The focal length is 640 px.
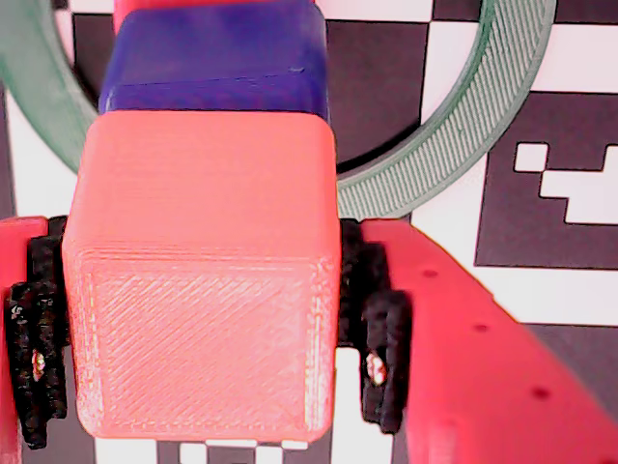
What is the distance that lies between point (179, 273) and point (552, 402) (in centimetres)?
5.9

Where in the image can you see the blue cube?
[218,63]

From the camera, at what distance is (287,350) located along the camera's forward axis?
0.353 feet

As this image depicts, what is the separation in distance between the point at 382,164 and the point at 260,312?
132mm

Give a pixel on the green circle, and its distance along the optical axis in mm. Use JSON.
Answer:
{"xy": [454, 126], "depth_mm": 221}

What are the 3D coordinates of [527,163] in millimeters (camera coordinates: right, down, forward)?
(71, -22, 227)

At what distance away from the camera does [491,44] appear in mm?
211

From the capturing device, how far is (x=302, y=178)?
0.112 meters

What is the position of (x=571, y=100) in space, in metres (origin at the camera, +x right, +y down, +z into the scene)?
(0.084, -0.044, 0.218)

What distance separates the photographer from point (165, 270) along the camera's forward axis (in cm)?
10.0

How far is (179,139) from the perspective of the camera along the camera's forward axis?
11.6cm

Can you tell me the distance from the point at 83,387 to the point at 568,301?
0.197 metres

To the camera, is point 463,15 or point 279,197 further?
point 463,15

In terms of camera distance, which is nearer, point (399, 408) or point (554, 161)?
point (399, 408)

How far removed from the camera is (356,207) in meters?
0.233

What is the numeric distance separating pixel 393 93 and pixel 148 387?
0.145 m

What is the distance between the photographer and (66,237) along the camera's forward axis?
101 millimetres

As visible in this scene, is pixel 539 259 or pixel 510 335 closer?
pixel 510 335

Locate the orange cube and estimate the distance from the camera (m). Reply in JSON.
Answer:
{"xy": [202, 281], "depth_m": 0.101}

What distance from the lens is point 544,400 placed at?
0.080 meters
